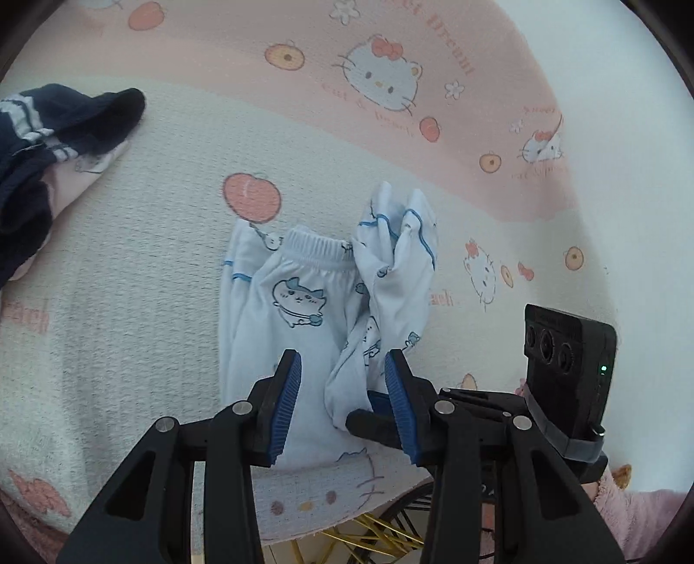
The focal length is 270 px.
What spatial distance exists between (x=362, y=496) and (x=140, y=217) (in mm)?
264

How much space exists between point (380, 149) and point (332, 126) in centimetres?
8.0

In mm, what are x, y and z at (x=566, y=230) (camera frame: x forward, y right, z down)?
(491, 574, -144)

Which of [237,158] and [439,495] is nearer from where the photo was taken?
[439,495]

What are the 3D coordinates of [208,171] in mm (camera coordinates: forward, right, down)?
(184, -109, -95)

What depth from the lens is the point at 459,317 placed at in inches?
12.09

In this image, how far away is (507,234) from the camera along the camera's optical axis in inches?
23.00

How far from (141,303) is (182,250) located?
0.046m

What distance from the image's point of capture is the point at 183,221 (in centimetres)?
16.1

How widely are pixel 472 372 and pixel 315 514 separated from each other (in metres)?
0.242

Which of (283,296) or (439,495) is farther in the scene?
(283,296)

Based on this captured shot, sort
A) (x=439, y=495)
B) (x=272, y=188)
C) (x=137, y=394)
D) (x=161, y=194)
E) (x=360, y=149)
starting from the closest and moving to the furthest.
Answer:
(x=439, y=495), (x=137, y=394), (x=161, y=194), (x=272, y=188), (x=360, y=149)

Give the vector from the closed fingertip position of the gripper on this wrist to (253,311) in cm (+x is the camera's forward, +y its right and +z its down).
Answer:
(2.7, -5.5, -2.0)

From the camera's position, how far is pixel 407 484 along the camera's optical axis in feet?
0.605

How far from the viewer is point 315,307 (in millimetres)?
180

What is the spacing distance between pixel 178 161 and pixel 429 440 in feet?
0.785

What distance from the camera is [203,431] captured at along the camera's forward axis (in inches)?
2.68

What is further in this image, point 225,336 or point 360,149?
point 360,149

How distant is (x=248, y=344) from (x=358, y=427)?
0.274 feet

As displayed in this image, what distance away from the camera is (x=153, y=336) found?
0.417 feet

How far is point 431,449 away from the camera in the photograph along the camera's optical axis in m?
0.062

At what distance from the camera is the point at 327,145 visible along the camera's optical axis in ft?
0.910

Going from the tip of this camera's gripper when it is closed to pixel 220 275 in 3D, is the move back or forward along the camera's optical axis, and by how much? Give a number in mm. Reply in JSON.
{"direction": "forward", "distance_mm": 36}

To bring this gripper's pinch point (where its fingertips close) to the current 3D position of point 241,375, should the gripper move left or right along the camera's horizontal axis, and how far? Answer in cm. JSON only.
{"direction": "left", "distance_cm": 5.8}

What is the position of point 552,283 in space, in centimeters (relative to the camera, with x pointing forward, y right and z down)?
(52.4, 53.4, -0.8)

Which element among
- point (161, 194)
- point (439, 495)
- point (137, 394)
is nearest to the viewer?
point (439, 495)

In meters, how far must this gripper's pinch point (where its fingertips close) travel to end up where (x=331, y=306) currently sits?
0.058
